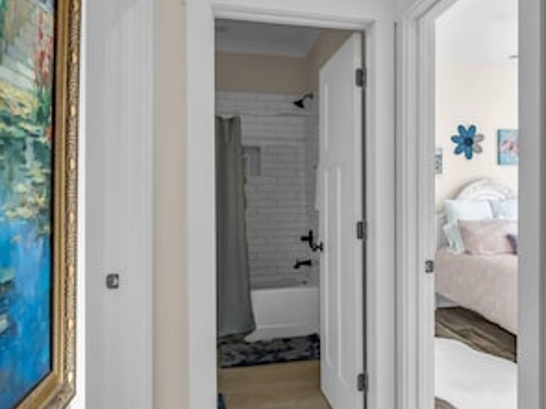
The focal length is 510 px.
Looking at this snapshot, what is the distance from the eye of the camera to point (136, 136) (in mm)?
2007

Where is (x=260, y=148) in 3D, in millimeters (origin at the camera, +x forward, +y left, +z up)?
(5038, 92, 541)

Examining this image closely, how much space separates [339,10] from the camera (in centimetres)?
216

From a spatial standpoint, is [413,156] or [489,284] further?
[489,284]

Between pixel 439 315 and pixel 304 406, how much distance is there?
2241 millimetres

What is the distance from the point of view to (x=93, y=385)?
2.02 m

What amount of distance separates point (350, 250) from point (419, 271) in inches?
16.2

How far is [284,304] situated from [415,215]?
7.32 feet

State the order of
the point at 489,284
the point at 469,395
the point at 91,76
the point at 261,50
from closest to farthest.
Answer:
the point at 91,76
the point at 469,395
the point at 489,284
the point at 261,50

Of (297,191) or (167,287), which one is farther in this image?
(297,191)

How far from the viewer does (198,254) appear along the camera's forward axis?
211 cm

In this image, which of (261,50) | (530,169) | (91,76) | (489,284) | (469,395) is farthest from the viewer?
(261,50)

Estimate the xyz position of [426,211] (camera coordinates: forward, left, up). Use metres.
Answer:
(2.12, -0.66, -0.03)

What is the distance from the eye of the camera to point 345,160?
251 centimetres

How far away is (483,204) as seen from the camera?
4841 millimetres

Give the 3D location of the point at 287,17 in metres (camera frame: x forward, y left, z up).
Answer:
(2.19, -0.08, 0.80)

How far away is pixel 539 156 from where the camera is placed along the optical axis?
1191 millimetres

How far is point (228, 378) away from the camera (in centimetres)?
328

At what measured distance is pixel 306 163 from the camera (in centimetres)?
506

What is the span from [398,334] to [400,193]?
613 mm

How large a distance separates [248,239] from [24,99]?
432 centimetres

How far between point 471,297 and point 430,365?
91.9 inches

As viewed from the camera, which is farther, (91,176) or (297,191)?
(297,191)
